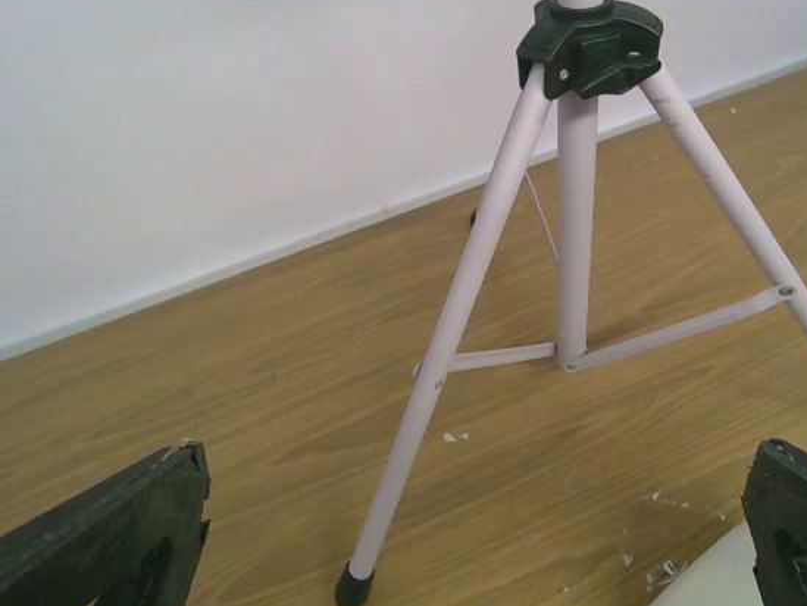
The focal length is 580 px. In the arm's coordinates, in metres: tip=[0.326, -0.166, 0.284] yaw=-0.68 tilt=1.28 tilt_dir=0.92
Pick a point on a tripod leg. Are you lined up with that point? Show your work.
Tripod leg: pixel (531, 111)
Where the gripper would land if lowered vertically: below the picture
Gap right in the picture ≈ 0.023 m
Gap up in the picture ≈ 0.172 m
Picture right, in the arm's axes = (cos(yaw), sin(yaw)) = (cos(-0.68), sin(-0.68)) = (0.778, -0.629)
Picture up, in the arm's axes = (-sin(yaw), cos(yaw)) = (0.629, 0.778)
Move = gap right · picture right + gap up · picture up = 0.023 · (0.778, -0.629) + 0.172 · (0.629, 0.778) = (0.126, 0.119) m
Target = tip + move = (0.326, -0.166) + (0.126, 0.119) = (0.452, -0.047) m
Distance to move = √(0.126² + 0.119²) = 0.173 m
Lined up (within 0.02 m)? 0.173 ≥ 0.02, so no
